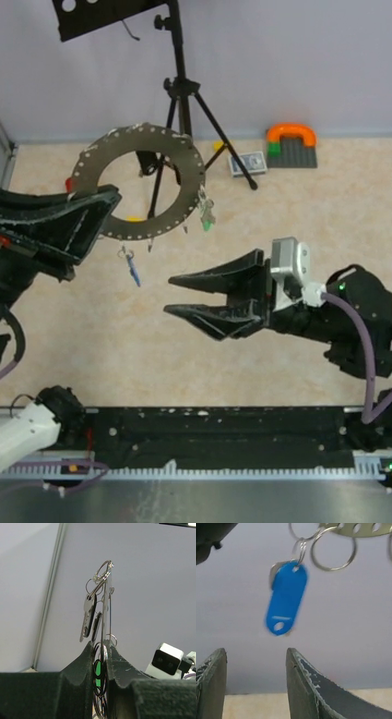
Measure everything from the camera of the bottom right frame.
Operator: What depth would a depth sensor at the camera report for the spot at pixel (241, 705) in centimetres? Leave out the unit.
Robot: 71.4
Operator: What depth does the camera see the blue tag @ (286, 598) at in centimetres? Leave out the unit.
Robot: 17.5
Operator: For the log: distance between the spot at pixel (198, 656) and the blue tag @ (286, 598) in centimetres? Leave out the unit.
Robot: 63.0
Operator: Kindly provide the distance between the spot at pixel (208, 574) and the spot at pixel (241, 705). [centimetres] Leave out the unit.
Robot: 34.3
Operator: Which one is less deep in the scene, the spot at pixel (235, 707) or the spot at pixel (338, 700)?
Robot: spot at pixel (338, 700)
